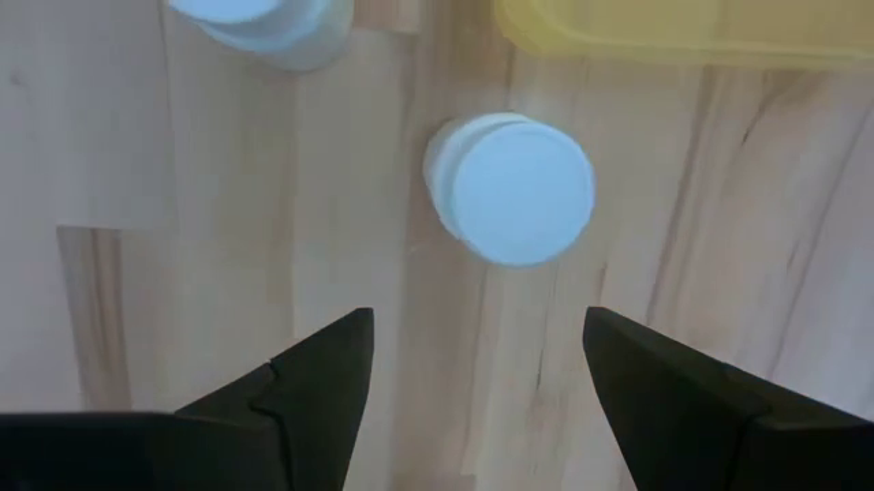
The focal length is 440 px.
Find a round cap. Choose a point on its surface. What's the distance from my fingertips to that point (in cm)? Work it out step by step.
Where the fingertips would meet: pixel (481, 323), depth ≈ 10.9 cm
Round cap: pixel (523, 184), depth ≈ 10.4 cm
Forward = object depth - fingertip depth = 10.4 - 10.9 = -0.5 cm
Right of the fingertips ≈ 1.0 cm
Down from the fingertips ≈ -3.3 cm
Straight-line distance = √(forward² + right² + down²) = √((-0.5)² + 1.0² + (-3.3)²) = 3.5 cm
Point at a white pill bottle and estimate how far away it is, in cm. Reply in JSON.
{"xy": [292, 32], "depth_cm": 10.7}
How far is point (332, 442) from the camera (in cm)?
7.7
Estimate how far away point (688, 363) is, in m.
0.074
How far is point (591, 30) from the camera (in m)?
0.163
